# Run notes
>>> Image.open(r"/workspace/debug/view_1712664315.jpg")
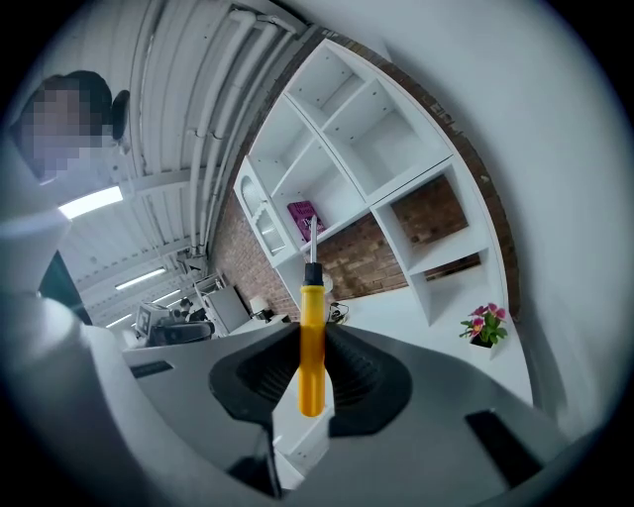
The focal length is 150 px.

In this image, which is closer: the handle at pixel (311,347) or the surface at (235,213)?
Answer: the handle at pixel (311,347)
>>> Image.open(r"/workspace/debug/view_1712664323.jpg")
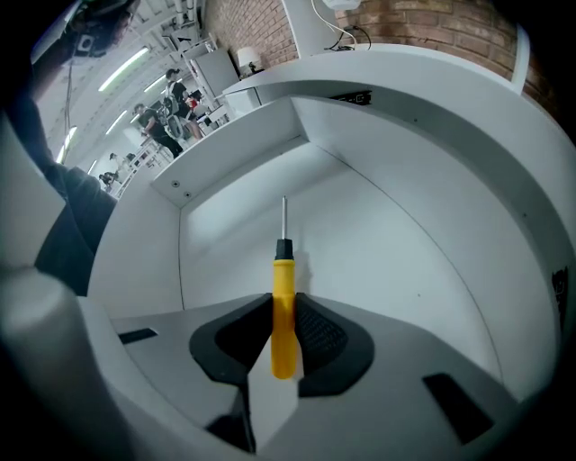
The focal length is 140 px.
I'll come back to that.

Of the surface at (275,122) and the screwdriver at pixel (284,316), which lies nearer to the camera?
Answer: the screwdriver at pixel (284,316)
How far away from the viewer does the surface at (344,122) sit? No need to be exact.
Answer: 5in
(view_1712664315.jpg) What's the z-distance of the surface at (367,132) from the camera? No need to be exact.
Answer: 22in
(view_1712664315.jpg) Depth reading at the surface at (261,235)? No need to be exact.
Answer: 36in
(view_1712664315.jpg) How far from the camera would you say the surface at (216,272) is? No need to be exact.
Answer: 126in
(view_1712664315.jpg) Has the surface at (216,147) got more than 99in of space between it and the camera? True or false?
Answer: false
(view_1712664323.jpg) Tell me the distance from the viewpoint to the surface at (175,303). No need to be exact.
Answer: 5in
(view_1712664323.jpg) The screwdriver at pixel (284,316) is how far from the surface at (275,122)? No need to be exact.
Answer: 12in
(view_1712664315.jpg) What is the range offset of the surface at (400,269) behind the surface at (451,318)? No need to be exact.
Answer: 14in
